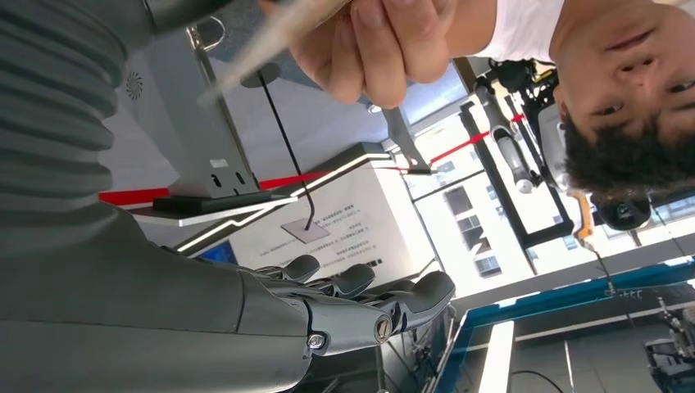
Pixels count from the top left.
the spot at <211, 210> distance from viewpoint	104 cm
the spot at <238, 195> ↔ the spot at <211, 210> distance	12 cm
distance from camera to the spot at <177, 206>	107 cm
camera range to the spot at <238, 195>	114 cm
